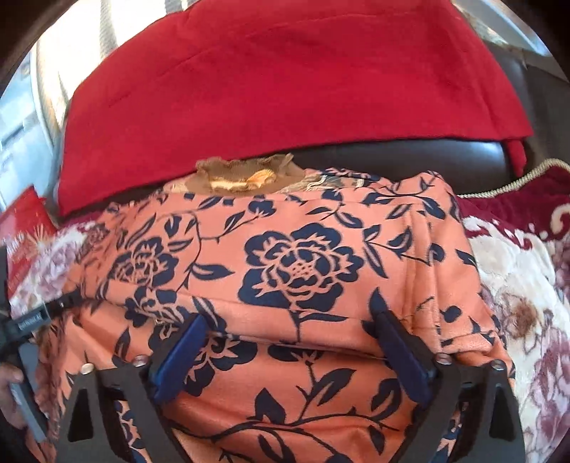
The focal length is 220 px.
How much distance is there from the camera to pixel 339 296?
0.403 ft

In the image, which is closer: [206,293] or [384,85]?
[206,293]

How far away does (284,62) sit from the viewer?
0.24 metres

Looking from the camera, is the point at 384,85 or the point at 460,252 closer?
the point at 460,252

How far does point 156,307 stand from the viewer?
0.12m

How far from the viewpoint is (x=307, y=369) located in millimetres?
105

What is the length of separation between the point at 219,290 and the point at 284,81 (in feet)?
0.96

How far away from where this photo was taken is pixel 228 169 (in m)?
0.28

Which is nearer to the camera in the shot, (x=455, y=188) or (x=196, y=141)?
(x=455, y=188)

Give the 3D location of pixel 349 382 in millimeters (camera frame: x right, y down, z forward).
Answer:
(32, 70, 96)

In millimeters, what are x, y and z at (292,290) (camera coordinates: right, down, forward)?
(2, 25, 129)

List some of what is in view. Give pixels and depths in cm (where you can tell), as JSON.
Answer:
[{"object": "dark leather backrest", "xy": [392, 157], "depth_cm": 24.7}, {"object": "plush blanket", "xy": [517, 303]}]

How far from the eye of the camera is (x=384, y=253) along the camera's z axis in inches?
5.45

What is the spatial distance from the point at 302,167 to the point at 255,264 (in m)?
0.18

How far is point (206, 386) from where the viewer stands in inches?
3.99

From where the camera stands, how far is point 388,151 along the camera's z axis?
24.6 centimetres

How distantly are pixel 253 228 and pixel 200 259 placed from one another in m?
0.05

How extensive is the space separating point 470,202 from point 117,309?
0.43 m
